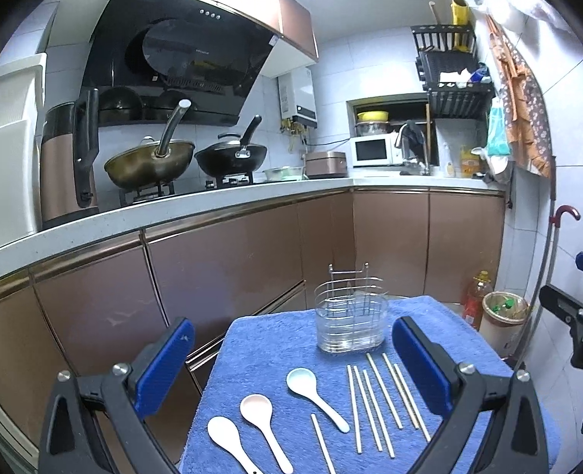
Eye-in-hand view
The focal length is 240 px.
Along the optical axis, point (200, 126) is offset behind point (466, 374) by 102.8 centimeters.
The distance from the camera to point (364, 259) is 140.2 centimeters.
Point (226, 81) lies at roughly 95.0 centimeters from the camera.
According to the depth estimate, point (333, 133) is 183.6 centimeters from the camera.
